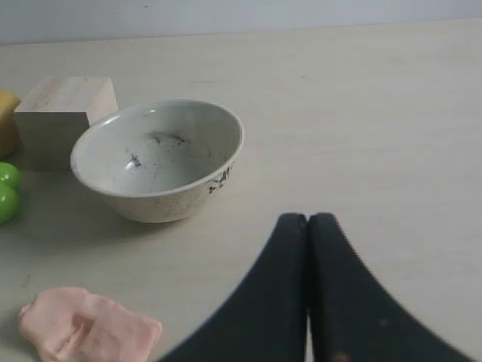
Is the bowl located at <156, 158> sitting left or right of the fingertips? Left
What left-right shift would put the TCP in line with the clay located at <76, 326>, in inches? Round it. 5 inches to the left
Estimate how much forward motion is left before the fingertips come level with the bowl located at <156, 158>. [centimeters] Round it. Around 28 centimeters
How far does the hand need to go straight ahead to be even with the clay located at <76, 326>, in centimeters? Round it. Around 13 centimeters
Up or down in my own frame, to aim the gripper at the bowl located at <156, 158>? Down
